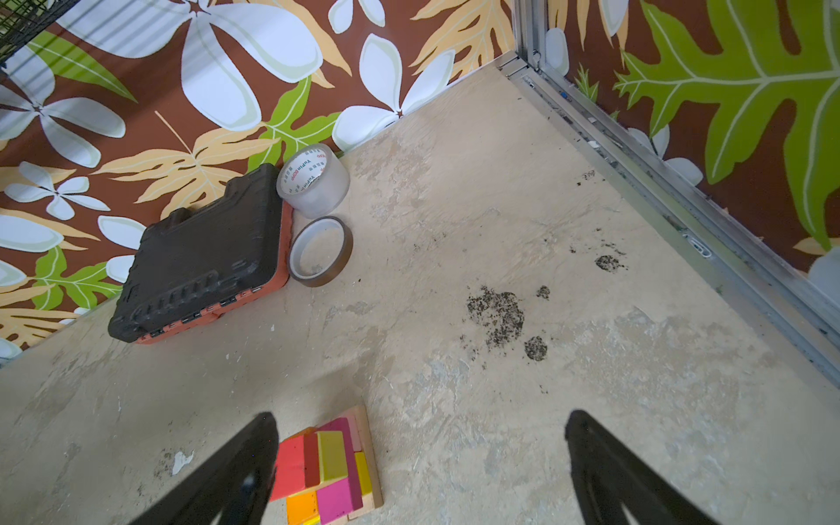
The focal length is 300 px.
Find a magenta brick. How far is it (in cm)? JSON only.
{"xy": [338, 495], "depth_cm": 21.7}
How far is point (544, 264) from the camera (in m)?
0.28
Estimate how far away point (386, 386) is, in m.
0.29
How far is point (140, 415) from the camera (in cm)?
39.2
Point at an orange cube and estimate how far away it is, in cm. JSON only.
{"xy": [302, 505], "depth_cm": 22.4}
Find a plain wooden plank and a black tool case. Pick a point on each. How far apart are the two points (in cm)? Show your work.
Plain wooden plank: pixel (370, 473), depth ~ 24.5 cm
Black tool case: pixel (200, 259), depth ~ 39.2 cm
Offset across the image ~ 30.0 cm
Depth offset = 39.2 - 24.5 = 14.7 cm
Straight-line distance = sqrt(offset across the image**2 + depth offset**2) = sqrt(30.0**2 + 14.7**2) = 33.4 cm
